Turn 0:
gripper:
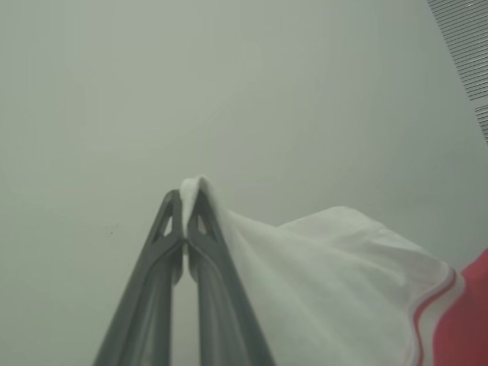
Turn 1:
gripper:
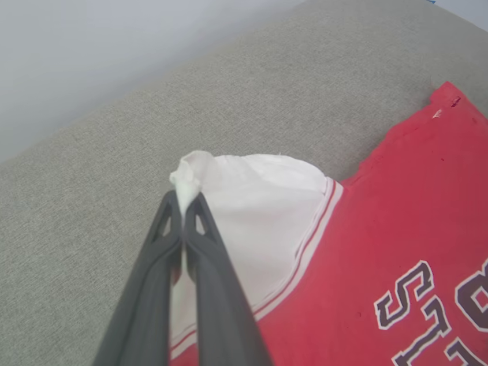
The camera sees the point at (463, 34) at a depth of 47cm.
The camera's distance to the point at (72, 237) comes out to 23cm.
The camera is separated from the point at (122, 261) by 23cm.
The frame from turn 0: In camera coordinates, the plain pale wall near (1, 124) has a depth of 42cm.
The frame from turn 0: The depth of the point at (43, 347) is 38cm.
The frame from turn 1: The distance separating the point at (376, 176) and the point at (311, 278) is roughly 13cm.
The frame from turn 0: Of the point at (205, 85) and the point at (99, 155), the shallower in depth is the point at (99, 155).
